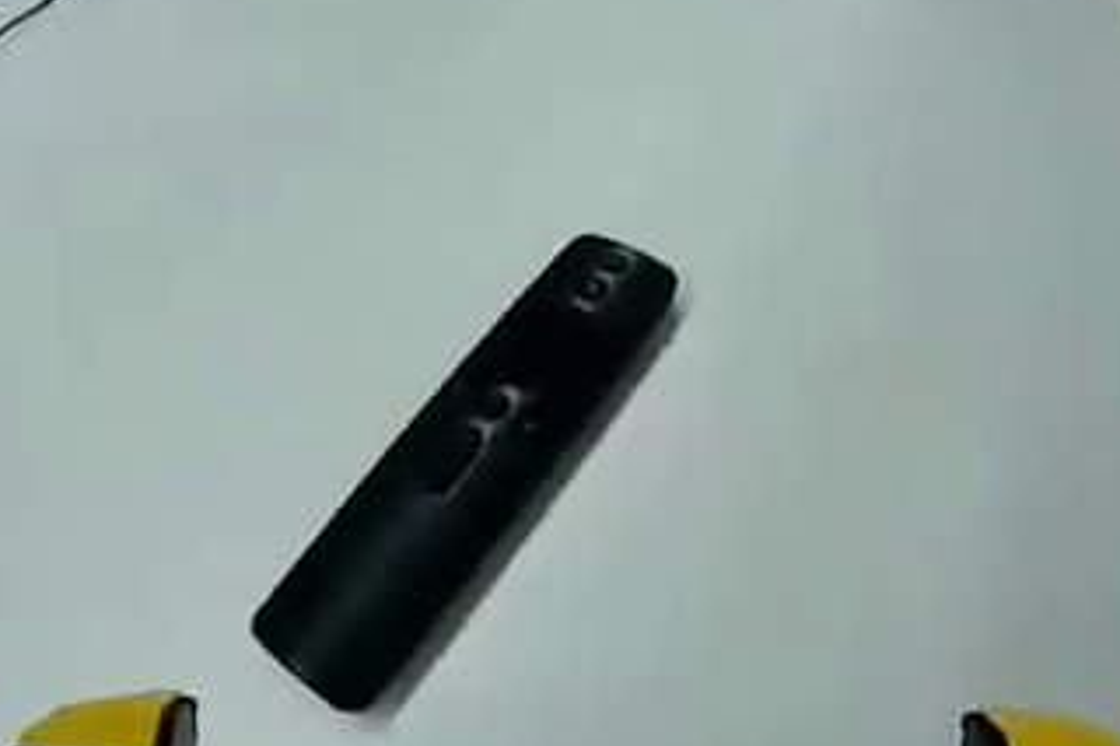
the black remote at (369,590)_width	38 millimetres
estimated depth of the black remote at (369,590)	164 millimetres
